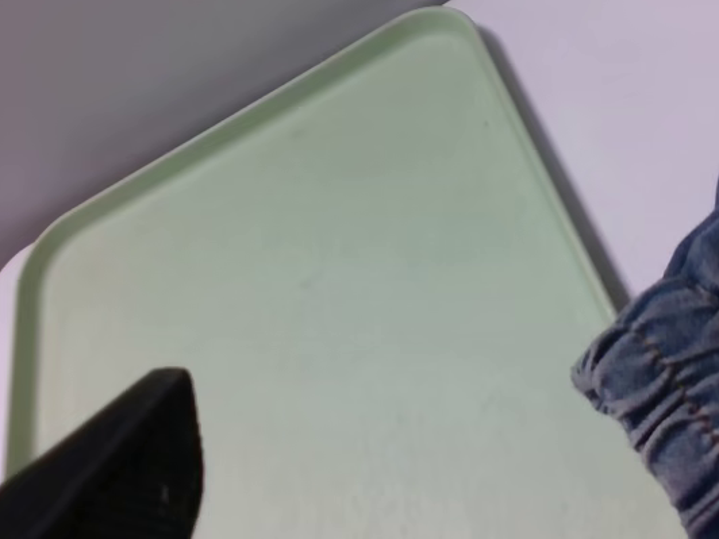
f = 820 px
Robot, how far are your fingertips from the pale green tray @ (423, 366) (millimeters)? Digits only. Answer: 217
